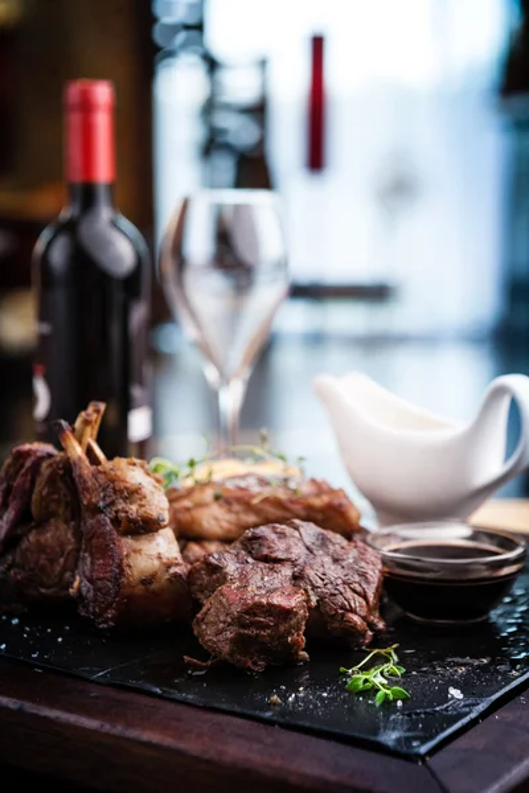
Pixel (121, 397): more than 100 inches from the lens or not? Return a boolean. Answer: False
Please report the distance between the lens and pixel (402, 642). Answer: 33.6 inches
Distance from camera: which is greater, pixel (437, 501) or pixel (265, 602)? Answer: Pixel (437, 501)
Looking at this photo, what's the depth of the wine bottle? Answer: 46.2 inches
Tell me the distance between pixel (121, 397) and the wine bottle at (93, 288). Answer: 2.9 inches
